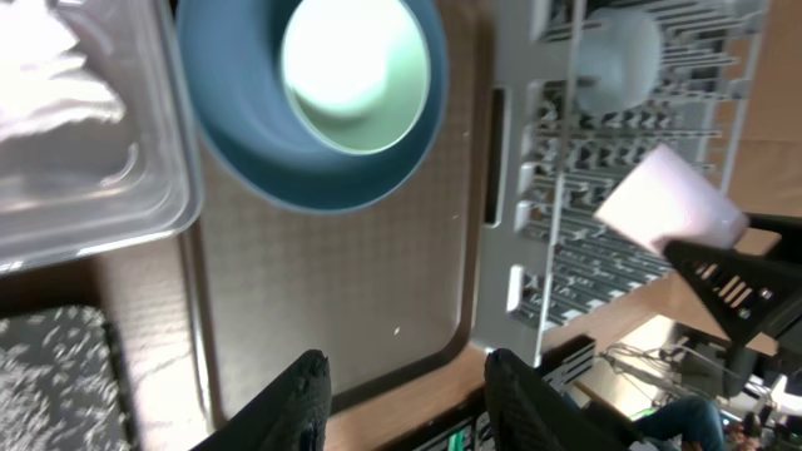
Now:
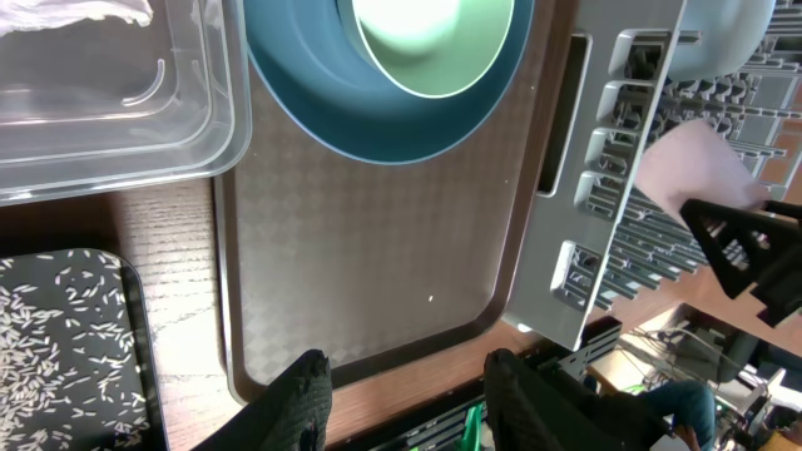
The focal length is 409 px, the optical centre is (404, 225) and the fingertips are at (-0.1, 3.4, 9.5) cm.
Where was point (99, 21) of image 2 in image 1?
[79, 123]
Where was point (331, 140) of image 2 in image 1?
[284, 197]
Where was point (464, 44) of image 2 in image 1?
[393, 105]
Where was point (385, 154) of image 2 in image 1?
[334, 204]
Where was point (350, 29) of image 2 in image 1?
[288, 106]
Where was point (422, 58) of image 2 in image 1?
[358, 120]
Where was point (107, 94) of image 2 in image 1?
[88, 176]
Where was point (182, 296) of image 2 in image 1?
[160, 346]
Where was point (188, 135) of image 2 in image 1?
[155, 204]
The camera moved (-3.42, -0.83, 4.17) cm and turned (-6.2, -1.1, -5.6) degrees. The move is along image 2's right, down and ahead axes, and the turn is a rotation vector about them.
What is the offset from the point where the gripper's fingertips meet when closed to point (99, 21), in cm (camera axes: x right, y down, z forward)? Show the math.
In image 1: (79, 123)
Lens distortion: small
Without the rotation = (79, 123) rotated by (6.2, 1.1, 5.6) degrees = (94, 44)
Disparity in y = 44 - 21 = 23 px
Pixels from centre = 44 - 225 = -181 px
Depth = (focal length × move down - pixels from centre × move ahead) / disparity = (409 × (-0.83) - (-181) × 4.17) / 23 = (-339.47 - (-754.77)) / 23 = 415.3 / 23 = 18.1 cm
Right of the camera ≈ -13.7 cm
Down from the camera ≈ -9.2 cm
Offset = (right, down, depth) - fingertips = (-13.7, -9.2, 18.1) - (-0.1, 3.4, 9.5) = (-13.6, -12.6, 8.6) cm
If I closed now, would that point be between the fingertips? no
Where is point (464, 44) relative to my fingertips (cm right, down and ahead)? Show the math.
In image 1: (393, 105)
Lens distortion: small
Without the rotation = (393, 105) rotated by (6.2, 1.1, 5.6) degrees = (415, 55)
Disparity in x = 415 - 464 = -49 px
Pixels from centre = 415 - 404 = 11 px
Depth = (focal length × move right - pixels from centre × move ahead) / disparity = (409 × (-3.42) - 11 × 4.17) / (-49) = (-1398.78 - 45.87) / (-49) = -1444.65 / (-49) = 29.5 cm
Right of the camera = (x - centre x) × depth / focal length = (464 - 404) × 29.5 / 409 = 4.3 cm
Down from the camera = (y - centre y) × depth / focal length = (44 - 225) × 29.5 / 409 = -13.1 cm
Offset = (right, down, depth) - fingertips = (4.3, -13.1, 29.5) - (-0.1, 3.4, 9.5) = (4.4, -16.5, 20.0) cm
If I closed now, would that point be between the fingertips? no
